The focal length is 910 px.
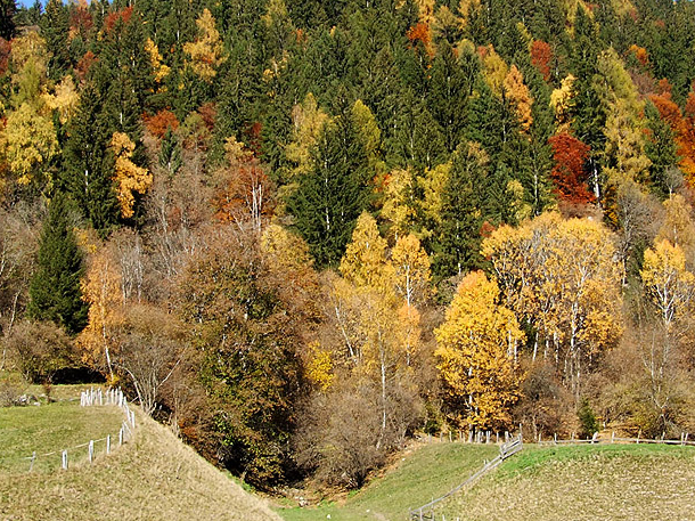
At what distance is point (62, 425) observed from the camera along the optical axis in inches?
1705

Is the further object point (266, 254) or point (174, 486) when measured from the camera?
point (266, 254)

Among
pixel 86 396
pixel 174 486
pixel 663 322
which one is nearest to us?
pixel 174 486

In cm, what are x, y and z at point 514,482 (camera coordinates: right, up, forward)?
(982, -1307, 5328)

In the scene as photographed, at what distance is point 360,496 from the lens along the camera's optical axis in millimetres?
58771

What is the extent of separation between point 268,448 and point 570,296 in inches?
1084

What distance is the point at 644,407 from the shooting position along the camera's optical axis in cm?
6611

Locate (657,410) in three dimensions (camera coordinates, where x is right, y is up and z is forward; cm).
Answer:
(2265, -1102, 6517)

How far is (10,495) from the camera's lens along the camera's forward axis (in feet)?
112

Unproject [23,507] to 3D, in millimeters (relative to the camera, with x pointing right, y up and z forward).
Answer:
(-11338, -8703, 33567)

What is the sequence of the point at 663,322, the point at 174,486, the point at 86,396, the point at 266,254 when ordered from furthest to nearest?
the point at 663,322 → the point at 266,254 → the point at 86,396 → the point at 174,486

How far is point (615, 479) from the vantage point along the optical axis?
174 ft

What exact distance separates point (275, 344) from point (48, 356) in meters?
17.8

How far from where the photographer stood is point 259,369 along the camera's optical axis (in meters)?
57.3

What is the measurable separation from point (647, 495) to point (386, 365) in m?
21.9

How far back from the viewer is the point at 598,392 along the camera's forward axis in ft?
230

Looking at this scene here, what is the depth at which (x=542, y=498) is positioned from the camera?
51.3 metres

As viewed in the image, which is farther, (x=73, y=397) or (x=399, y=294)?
(x=399, y=294)

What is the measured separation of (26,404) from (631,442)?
3869 cm

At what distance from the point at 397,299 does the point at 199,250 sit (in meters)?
16.2

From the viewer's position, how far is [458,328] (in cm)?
6665

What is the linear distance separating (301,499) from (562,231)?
99.3 feet
